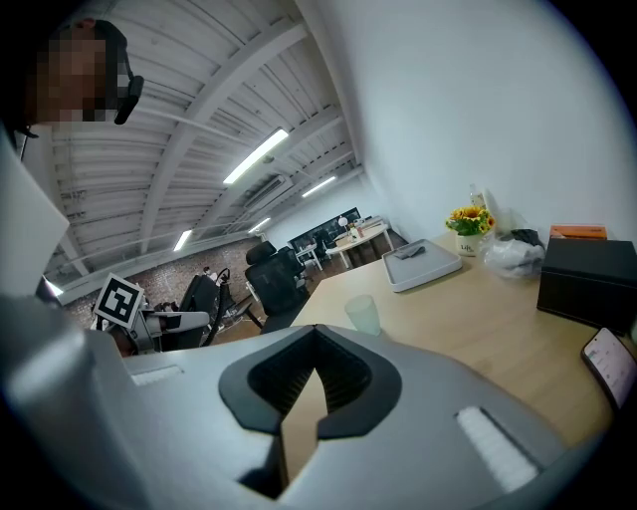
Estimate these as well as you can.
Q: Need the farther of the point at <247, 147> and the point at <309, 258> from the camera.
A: Between the point at <309, 258> and the point at <247, 147>, the one that lies farther from the camera is the point at <309, 258>.
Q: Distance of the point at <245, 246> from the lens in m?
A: Along the camera's viewing axis, the point at <245, 246> is 5.44 metres out.
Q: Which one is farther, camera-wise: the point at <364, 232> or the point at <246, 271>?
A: As for the point at <364, 232> and the point at <246, 271>, the farther away is the point at <364, 232>.
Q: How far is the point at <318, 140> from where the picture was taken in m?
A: The distance between the camera and the point at <318, 140> comes out to 3.09 metres.
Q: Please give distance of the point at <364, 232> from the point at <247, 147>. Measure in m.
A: A string stretched from the point at <364, 232> to the point at <247, 147> would measure 2.55 metres.
